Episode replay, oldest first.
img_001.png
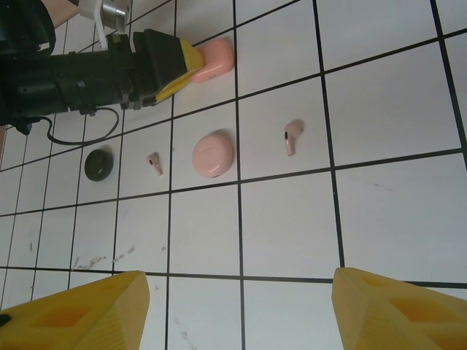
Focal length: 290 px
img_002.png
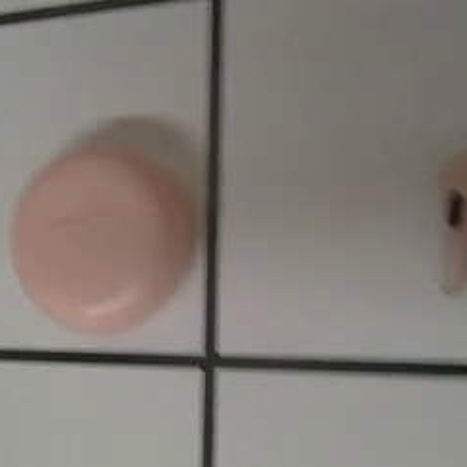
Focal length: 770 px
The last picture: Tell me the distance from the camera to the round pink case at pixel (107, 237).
approximately 19.5 cm

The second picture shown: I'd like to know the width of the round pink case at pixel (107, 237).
approximately 4.8 cm

